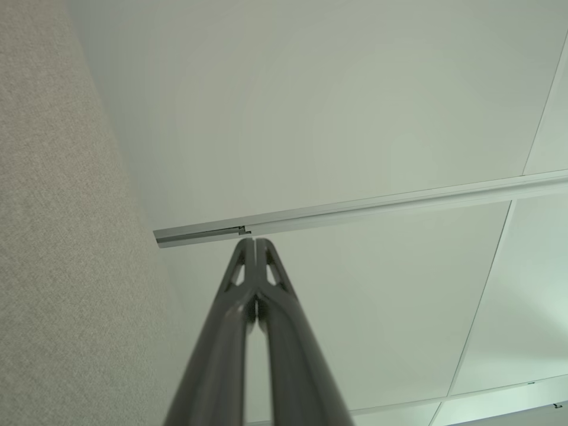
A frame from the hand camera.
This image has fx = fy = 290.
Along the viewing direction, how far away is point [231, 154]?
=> Roughly 67.4 centimetres from the viewpoint.
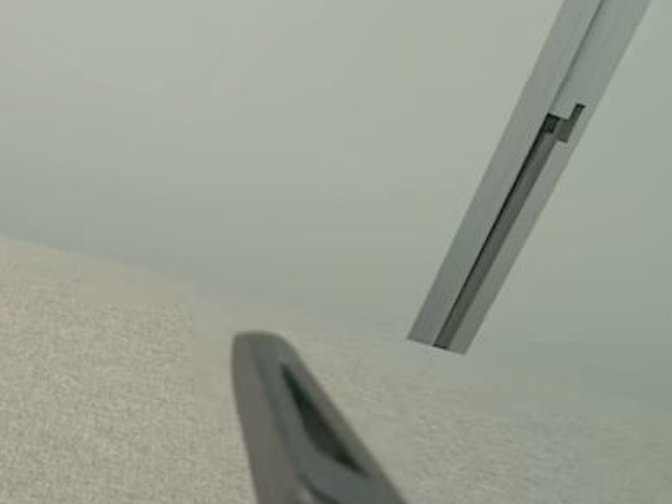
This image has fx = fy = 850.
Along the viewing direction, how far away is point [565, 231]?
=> Roughly 87.6 centimetres from the viewpoint.
